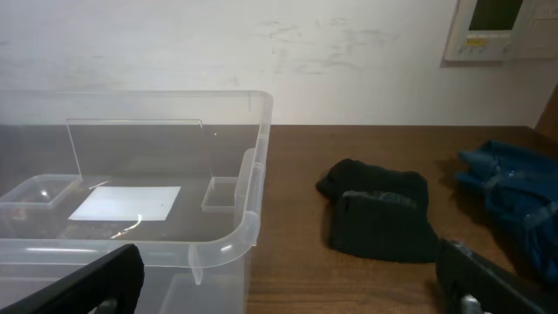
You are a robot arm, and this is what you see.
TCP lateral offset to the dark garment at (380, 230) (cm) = 11.2 to the right
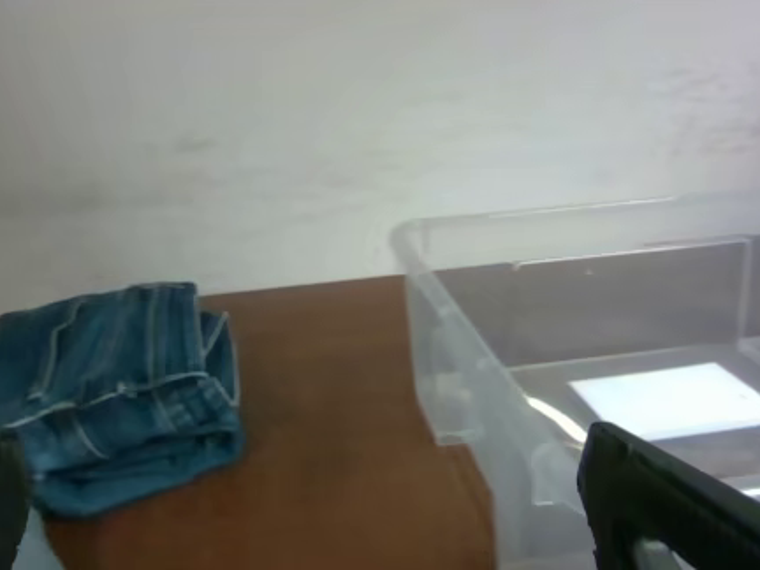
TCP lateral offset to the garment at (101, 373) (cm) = 14.3 to the left
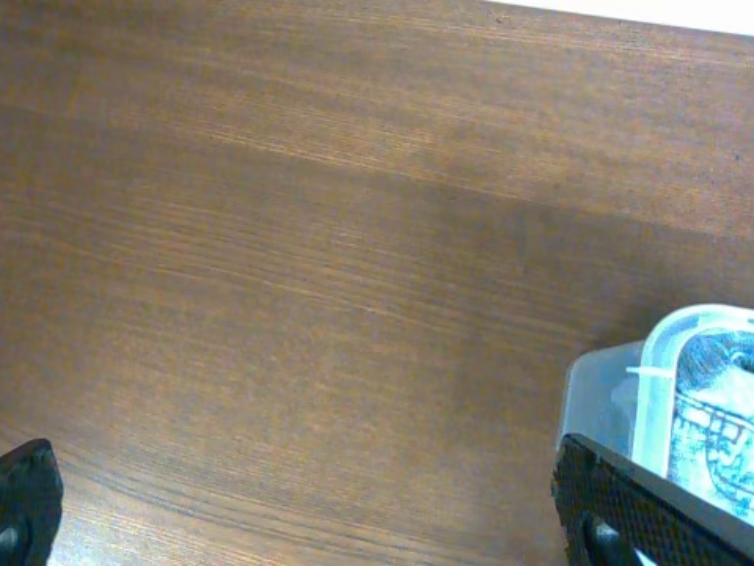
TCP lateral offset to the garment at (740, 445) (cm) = 18.7 to the right
